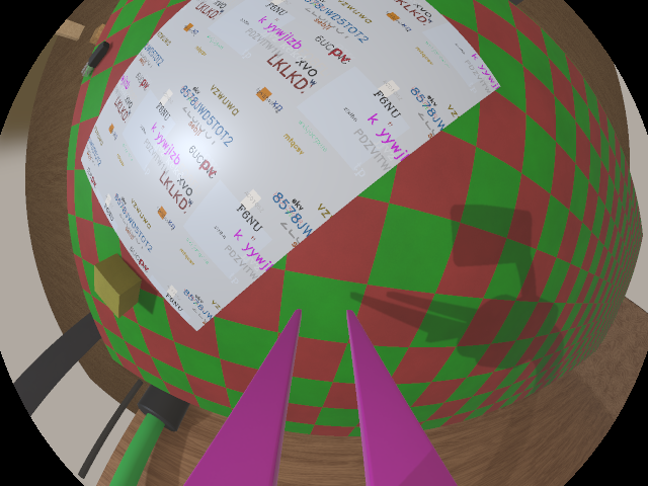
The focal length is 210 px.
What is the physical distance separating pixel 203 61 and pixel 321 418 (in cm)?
33.1

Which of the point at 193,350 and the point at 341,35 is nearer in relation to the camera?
the point at 341,35

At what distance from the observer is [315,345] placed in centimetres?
14.1

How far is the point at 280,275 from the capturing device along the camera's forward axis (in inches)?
4.90

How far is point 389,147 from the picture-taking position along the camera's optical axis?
0.332 ft

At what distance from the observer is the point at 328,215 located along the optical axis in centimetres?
11.3

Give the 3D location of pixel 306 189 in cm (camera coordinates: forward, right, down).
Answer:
(10.9, -0.9, -2.8)

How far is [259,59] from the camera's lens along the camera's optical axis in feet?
0.280

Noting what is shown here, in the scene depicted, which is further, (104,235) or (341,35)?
(104,235)

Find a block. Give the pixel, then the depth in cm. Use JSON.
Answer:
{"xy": [116, 285], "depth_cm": 10.6}

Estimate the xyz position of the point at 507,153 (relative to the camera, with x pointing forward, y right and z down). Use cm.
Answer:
(9.7, 12.5, -6.1)

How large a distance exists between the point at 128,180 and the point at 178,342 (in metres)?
0.145

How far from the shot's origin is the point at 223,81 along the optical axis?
8.9cm

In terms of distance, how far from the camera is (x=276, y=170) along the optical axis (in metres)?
0.106

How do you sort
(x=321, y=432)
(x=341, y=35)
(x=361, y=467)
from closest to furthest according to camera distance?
(x=341, y=35) < (x=321, y=432) < (x=361, y=467)

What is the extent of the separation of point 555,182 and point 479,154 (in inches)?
4.08

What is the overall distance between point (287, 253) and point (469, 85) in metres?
0.158

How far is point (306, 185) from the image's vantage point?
0.356 ft
